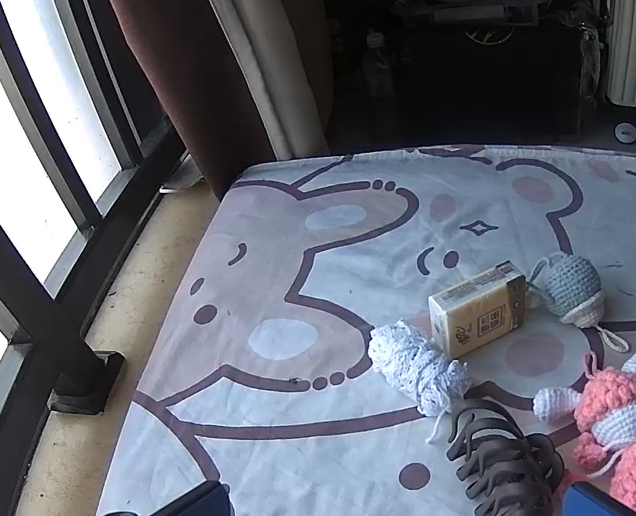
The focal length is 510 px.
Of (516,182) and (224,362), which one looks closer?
(224,362)

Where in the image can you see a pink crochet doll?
(621, 423)

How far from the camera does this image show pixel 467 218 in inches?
20.03

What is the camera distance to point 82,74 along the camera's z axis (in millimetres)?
565

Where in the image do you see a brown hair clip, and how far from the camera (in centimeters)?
(500,476), 26.1 centimeters

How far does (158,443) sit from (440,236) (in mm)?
327

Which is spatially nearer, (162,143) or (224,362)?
(224,362)

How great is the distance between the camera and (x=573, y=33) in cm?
77.4

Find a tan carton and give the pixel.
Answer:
(479, 311)

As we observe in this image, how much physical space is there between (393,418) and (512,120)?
715mm

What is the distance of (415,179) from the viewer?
1.872 feet

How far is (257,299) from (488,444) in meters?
0.28

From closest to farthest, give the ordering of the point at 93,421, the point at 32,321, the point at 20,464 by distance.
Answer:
the point at 20,464, the point at 32,321, the point at 93,421

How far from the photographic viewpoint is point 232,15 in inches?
19.81

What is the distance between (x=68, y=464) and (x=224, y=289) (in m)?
0.25

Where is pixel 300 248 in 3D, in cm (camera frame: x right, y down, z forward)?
(-1.8, -1.0, 52.9)

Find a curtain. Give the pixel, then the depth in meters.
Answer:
[147,24], 0.480 meters

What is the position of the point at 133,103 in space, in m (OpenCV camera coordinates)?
(-0.268, -0.232, 0.681)

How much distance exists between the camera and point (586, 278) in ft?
1.16

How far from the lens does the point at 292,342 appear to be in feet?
1.42

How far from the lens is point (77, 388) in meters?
0.50
